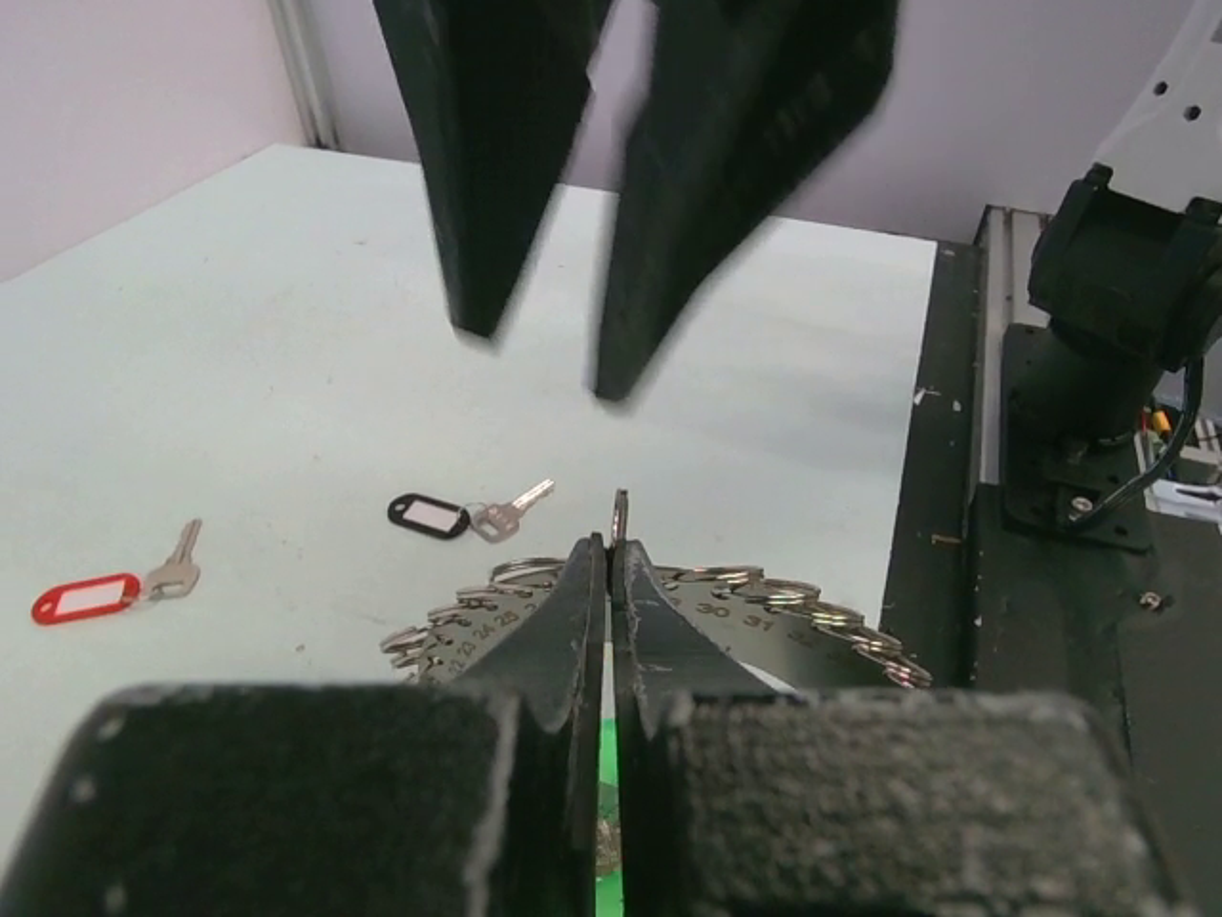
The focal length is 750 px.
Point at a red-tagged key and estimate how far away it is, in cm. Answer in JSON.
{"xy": [100, 597], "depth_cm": 36.6}
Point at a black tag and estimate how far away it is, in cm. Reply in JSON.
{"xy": [422, 514], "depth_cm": 40.8}
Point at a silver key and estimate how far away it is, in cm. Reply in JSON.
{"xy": [493, 524], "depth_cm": 40.2}
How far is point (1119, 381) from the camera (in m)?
0.392
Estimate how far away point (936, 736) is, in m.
0.033
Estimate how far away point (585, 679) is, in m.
0.082
